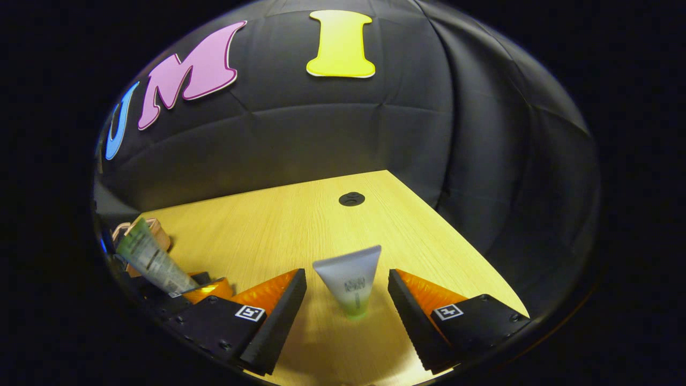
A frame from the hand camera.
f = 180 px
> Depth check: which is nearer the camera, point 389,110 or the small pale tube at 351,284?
I'd say the small pale tube at 351,284.
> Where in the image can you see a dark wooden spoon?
I can't tell, because I don't see any dark wooden spoon.
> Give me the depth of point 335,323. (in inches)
Approximately 5.2 inches.
